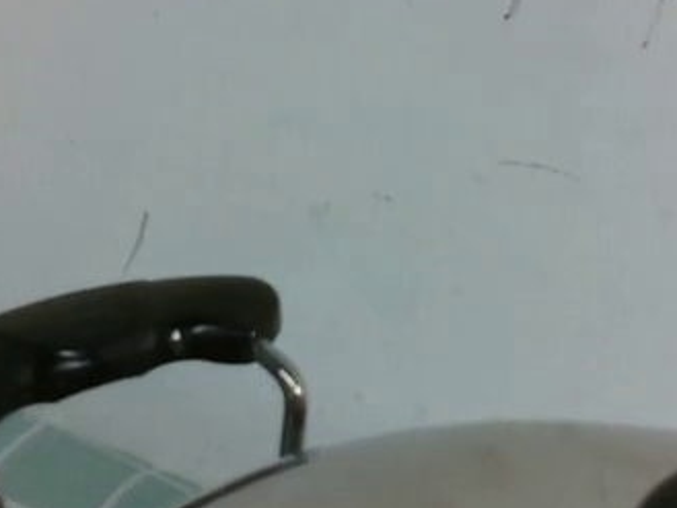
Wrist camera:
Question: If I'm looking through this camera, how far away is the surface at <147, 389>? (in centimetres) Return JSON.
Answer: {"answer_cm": 47.6}

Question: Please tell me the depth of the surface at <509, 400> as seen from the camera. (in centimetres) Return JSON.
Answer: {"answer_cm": 37.9}

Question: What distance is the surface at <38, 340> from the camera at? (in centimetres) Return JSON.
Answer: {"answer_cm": 21.7}

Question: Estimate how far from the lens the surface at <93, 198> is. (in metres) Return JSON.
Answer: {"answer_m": 0.442}

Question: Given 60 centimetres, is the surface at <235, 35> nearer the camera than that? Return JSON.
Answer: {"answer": true}

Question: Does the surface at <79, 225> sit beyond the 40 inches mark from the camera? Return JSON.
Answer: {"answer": false}

